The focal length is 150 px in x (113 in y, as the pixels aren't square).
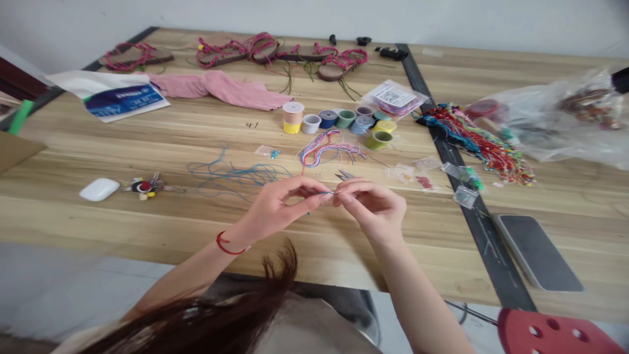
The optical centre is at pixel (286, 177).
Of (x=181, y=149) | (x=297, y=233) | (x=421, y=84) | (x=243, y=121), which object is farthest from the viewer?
(x=421, y=84)

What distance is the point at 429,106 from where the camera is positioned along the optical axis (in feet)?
1.55

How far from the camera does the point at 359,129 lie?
1.312ft

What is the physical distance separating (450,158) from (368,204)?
0.36 meters

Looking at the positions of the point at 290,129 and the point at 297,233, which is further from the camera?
the point at 290,129

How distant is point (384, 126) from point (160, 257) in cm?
61.6

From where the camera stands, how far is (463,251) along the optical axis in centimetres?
28.0

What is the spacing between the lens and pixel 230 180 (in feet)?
1.12

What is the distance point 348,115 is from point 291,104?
0.16 metres

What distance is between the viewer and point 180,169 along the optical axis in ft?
1.18

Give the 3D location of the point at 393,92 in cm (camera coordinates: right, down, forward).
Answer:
(23.2, -24.6, 33.3)

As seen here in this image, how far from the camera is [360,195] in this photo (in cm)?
21.6

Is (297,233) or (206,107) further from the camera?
(206,107)

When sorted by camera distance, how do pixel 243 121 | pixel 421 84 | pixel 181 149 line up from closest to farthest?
pixel 181 149, pixel 243 121, pixel 421 84

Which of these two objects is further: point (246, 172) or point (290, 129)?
point (290, 129)

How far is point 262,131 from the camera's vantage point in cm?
41.5

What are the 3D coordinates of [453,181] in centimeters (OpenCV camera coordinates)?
(38.4, 1.0, 35.1)

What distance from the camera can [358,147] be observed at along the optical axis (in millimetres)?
392

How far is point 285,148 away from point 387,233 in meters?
0.30

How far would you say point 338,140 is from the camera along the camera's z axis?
40.2 cm

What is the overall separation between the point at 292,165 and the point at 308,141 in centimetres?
10.6

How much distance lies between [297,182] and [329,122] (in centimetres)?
31.7

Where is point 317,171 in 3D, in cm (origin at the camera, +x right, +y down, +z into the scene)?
(7.2, -2.2, 35.6)
